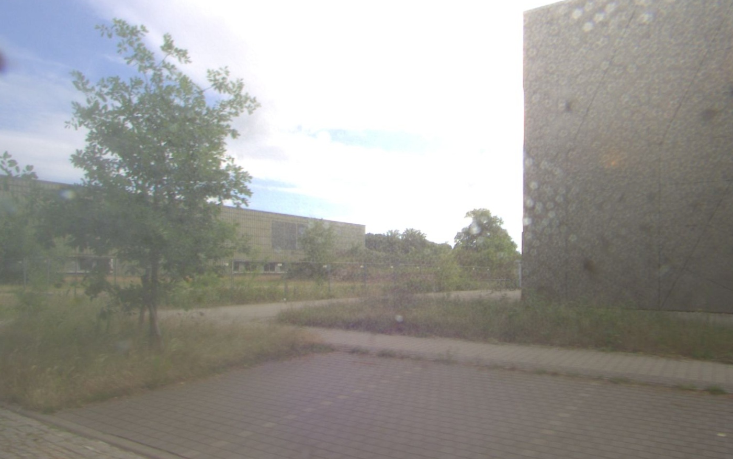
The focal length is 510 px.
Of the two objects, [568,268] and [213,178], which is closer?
[213,178]

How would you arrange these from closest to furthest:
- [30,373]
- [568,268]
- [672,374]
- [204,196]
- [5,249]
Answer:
[30,373]
[672,374]
[204,196]
[568,268]
[5,249]

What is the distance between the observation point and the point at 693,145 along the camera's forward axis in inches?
593

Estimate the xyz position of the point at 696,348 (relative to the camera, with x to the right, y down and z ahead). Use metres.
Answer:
(5.58, 1.92, 8.40)

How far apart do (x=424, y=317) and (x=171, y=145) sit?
624 cm

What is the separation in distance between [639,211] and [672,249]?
1.46m

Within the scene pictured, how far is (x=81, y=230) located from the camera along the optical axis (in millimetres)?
8146

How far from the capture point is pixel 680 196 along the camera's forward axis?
1515cm

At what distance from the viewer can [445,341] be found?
10297 millimetres

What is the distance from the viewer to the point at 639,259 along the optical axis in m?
15.6

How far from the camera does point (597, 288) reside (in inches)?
638

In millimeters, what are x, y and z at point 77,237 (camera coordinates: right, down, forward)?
(-4617, 126, 8376)

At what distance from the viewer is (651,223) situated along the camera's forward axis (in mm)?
15502

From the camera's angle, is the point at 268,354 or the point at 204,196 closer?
the point at 268,354

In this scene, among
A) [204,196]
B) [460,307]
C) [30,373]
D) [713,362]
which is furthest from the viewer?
[460,307]

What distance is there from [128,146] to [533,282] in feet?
44.1

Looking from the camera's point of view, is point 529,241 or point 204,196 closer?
point 204,196

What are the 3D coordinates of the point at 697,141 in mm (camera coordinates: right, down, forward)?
(9759, -2490, 15062)

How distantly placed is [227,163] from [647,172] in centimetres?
1285

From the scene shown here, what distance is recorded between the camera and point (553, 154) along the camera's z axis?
57.0 ft

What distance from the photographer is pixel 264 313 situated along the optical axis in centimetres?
1710

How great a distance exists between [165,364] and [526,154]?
47.0 feet

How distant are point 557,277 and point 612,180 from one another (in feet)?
11.2
